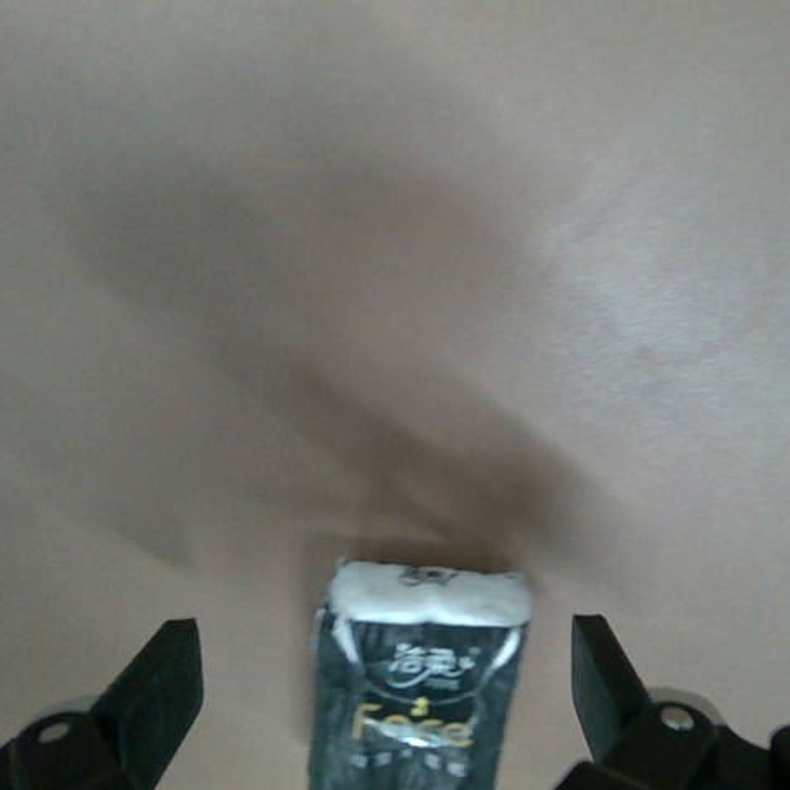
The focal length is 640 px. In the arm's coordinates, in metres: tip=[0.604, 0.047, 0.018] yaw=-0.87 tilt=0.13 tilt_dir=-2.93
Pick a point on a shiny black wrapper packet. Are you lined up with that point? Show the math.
Shiny black wrapper packet: at (417, 678)
Going straight down, the gripper lands at: (386, 629)
Error right in the picture ≈ 0.008 m
Error up in the picture ≈ -0.009 m
Picture right, in the arm's axes = (cos(yaw), sin(yaw)) = (cos(-0.87), sin(-0.87)) = (0.645, -0.764)
Picture up, in the arm's axes = (-sin(yaw), cos(yaw)) = (0.764, 0.645)
Move = error right × picture right + error up × picture up = 0.008 × (0.645, -0.764) + (-0.009) × (0.764, 0.645) = (-0.002, -0.012) m
Goal = tip + move = (0.604, 0.047) + (-0.002, -0.012) = (0.602, 0.035) m
Distance to move = √((-0.002)² + (-0.012)²) = 0.012 m
Lined up (within 0.02 m)? 0.012 < 0.02, so yes
